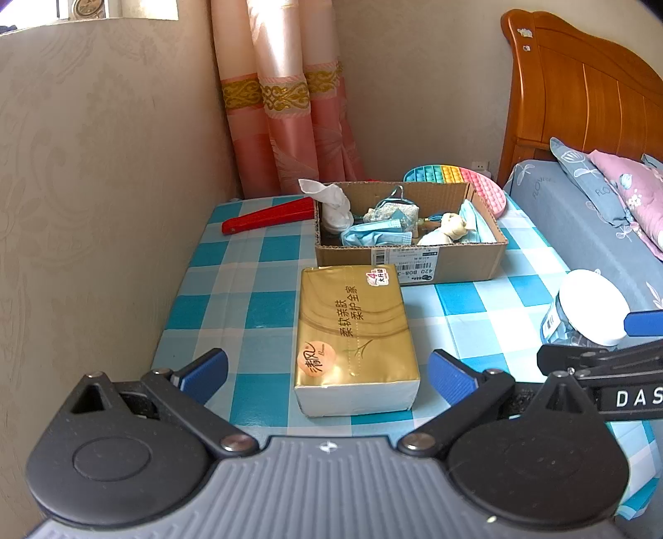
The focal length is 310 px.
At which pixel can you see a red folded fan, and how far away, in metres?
(269, 216), 0.478 metres

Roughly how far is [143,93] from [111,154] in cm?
10.6

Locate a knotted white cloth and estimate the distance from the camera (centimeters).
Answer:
(333, 203), 37.7 centimeters

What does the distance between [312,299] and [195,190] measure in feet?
1.034

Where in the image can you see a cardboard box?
[456, 261]

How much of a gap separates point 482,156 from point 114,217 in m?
1.339

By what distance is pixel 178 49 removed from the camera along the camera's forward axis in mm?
340

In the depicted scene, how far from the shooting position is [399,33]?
0.821 meters

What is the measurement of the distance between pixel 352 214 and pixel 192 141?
0.290 meters

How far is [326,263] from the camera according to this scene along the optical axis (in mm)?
331

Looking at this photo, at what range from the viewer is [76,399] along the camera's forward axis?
2.53 inches

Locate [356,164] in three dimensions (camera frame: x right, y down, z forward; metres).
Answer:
(0.105, -0.424, 1.092)

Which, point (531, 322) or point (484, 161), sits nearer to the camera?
point (531, 322)

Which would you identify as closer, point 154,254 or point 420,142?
point 154,254

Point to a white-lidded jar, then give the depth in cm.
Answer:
[588,309], 22.7 cm

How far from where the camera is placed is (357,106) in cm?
102.5

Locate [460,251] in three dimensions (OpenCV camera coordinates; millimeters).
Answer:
(149, -31, 325)

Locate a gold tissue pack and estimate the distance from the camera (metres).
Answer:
(352,331), 0.249 metres

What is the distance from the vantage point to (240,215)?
1.680ft

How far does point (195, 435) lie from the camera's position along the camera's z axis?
0.062 m

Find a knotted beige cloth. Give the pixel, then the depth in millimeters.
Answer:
(451,224), 341 millimeters

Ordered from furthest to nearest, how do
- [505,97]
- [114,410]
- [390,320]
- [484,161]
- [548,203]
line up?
[484,161], [505,97], [548,203], [390,320], [114,410]

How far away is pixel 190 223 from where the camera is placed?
440 millimetres
